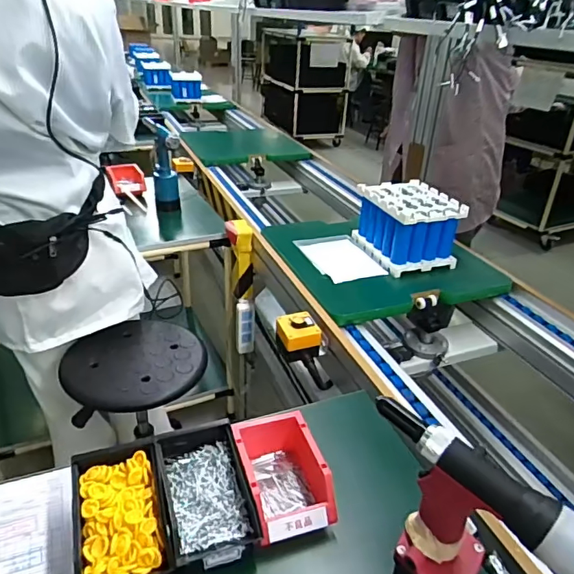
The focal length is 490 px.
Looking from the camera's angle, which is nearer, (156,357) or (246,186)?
(156,357)

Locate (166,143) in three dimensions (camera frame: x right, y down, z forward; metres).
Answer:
(-0.361, -0.429, 1.460)

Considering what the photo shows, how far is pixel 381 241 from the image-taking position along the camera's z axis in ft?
3.96

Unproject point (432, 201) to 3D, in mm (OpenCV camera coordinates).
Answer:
(356, -209, 1196)

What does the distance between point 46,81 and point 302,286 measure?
0.65 metres

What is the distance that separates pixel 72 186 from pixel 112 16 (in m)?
0.33

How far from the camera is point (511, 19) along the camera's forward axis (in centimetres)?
77.9

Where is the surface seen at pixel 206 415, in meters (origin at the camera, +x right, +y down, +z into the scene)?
(-0.291, 0.465, 1.763)

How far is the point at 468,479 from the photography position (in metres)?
0.45

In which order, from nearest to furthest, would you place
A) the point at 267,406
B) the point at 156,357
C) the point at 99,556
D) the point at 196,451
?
the point at 99,556
the point at 196,451
the point at 156,357
the point at 267,406

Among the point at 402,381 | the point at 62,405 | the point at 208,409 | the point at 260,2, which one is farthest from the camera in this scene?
the point at 260,2

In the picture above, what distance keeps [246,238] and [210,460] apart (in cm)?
79.5

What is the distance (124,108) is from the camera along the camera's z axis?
3.301 feet

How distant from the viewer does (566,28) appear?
0.77 meters

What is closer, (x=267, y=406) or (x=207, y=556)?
(x=207, y=556)

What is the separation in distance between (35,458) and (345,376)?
1092mm

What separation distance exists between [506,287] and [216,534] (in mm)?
842

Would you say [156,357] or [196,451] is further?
[156,357]

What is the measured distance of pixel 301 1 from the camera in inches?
69.03

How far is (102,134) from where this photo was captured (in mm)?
1004

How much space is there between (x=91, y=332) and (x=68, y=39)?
0.61 m

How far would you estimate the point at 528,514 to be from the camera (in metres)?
0.42

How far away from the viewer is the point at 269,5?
1.86 m
